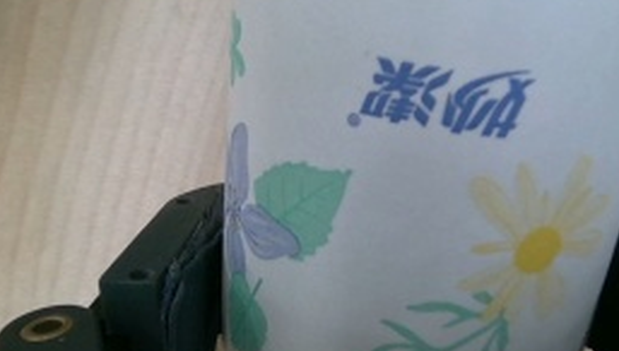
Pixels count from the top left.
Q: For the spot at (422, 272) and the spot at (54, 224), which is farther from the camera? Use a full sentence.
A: In this photo, of the spot at (422, 272) and the spot at (54, 224), the more distant one is the spot at (54, 224).
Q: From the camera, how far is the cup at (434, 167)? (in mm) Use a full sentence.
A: The distance between the lens and the cup at (434, 167) is 48 millimetres.
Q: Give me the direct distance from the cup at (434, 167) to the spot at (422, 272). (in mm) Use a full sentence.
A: In the real scene, the cup at (434, 167) and the spot at (422, 272) are separated by 11 millimetres, point to point.
